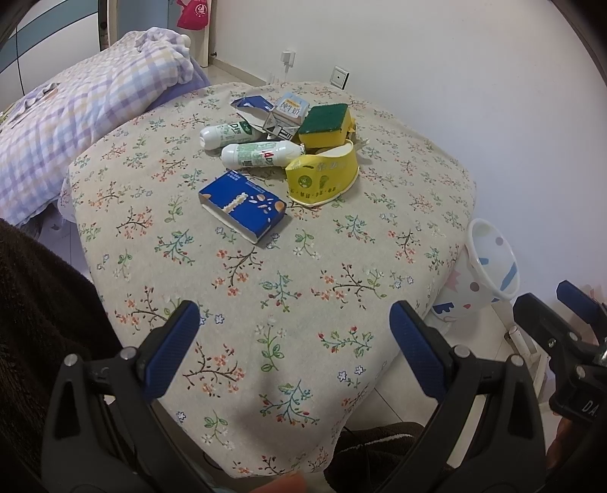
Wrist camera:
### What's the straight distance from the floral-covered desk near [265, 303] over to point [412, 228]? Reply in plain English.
Estimated: 9.1 inches.

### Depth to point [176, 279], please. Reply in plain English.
Somewhere near 8.5 inches.

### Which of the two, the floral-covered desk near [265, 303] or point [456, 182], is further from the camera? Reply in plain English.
Point [456, 182] is deeper.

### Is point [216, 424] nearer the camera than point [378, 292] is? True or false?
true

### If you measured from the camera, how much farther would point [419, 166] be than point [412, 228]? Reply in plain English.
Point [419, 166] is 4.7 inches farther back.

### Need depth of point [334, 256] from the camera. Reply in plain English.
Around 10.2 inches.

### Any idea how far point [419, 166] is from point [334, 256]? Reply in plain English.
12.7 inches or so.

